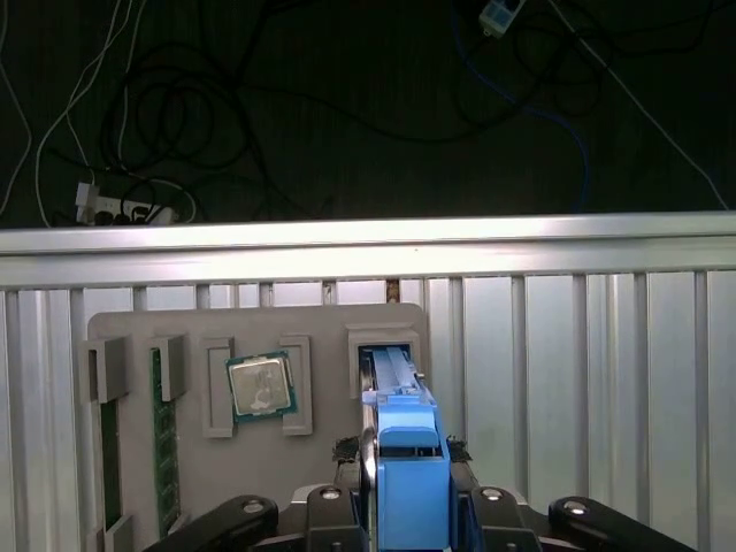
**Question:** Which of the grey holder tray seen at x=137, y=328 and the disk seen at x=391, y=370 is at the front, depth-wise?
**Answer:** The disk.

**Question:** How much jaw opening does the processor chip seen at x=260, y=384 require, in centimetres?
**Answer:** About 3.6 cm.

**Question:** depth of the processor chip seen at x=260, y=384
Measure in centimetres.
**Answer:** About 26.4 cm.

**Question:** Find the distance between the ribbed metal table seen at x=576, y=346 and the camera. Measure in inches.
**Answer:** About 11.4 in.

